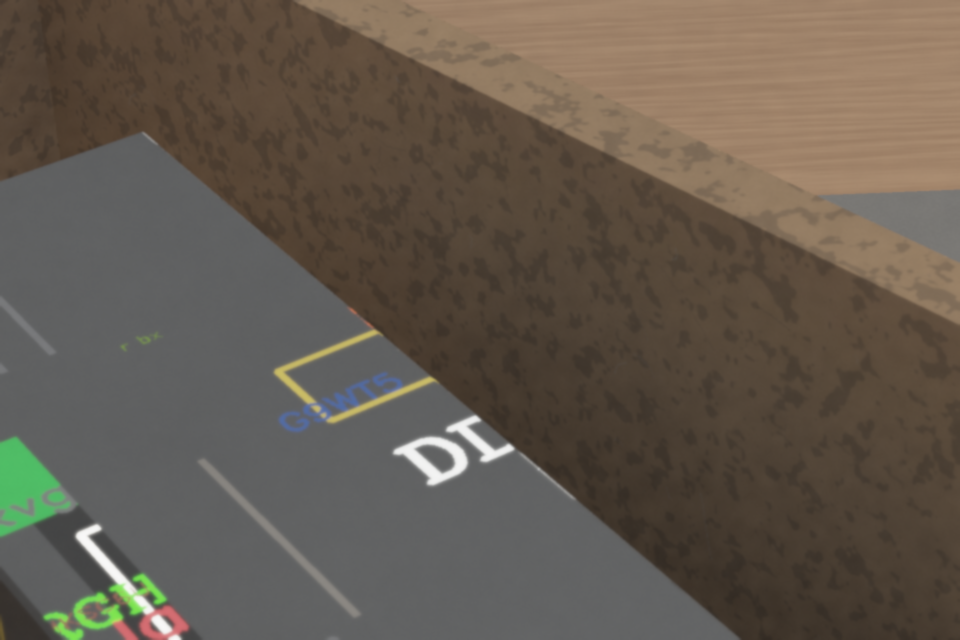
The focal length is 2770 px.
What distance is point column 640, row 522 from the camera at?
444 millimeters
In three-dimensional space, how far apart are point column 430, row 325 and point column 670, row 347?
59 millimeters
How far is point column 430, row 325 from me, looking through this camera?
465 millimeters
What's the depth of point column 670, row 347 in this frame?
419 millimeters
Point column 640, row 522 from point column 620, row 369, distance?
28 millimeters
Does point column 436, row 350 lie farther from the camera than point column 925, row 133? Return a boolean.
false
